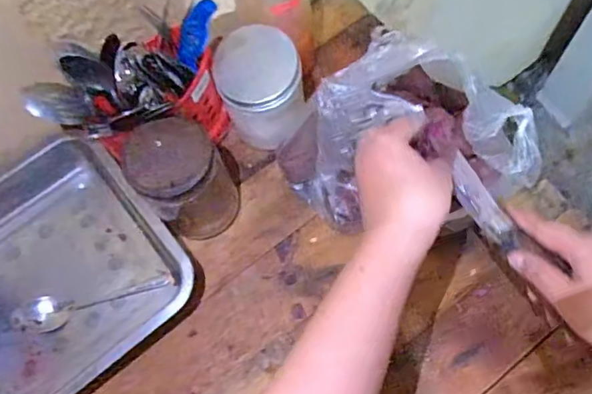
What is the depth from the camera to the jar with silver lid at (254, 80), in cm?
55.0
